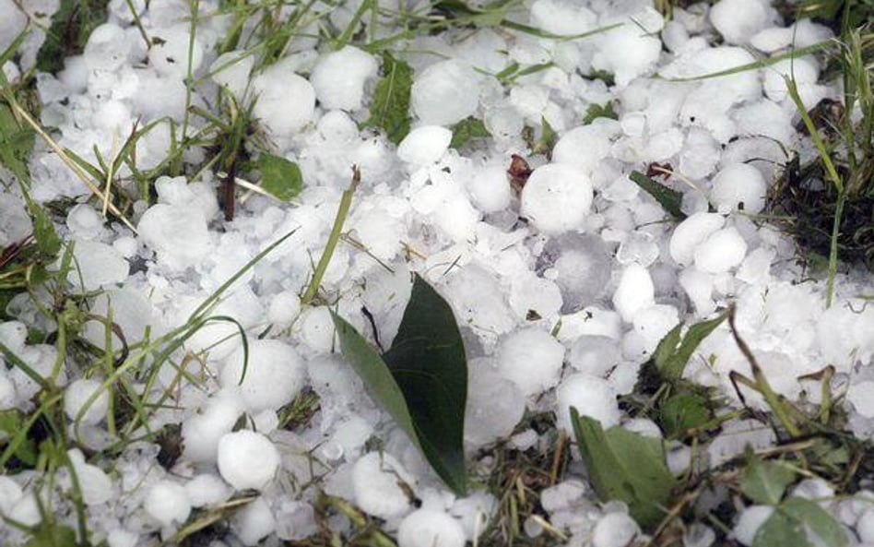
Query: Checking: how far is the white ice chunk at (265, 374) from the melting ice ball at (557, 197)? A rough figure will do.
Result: 89 millimetres
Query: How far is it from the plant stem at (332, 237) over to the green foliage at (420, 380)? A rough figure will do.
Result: 44 millimetres
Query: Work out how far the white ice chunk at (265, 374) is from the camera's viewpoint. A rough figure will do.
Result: 427 millimetres
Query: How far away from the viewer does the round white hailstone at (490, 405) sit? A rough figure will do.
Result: 415 millimetres
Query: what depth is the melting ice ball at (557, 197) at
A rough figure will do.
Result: 451 millimetres
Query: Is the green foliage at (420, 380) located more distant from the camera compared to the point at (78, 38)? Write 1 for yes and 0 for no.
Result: 0
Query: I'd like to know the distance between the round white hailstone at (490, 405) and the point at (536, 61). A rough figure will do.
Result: 121 millimetres
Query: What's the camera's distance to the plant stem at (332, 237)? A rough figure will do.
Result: 431 millimetres
